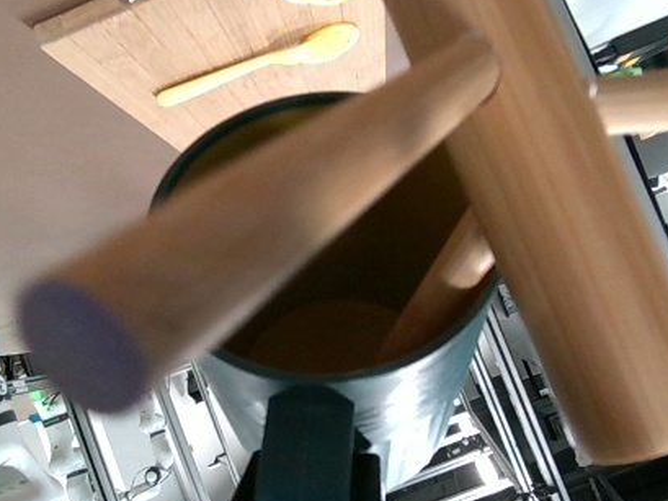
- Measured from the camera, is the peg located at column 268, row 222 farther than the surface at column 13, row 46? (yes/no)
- no
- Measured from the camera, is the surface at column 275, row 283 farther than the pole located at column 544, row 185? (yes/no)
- no
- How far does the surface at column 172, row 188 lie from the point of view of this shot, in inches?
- approximately 5.6 inches
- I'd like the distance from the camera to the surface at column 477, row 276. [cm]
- approximately 12.4 centimetres
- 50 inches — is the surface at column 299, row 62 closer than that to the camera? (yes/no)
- yes
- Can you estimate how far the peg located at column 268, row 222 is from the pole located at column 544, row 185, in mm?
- approximately 47 millimetres
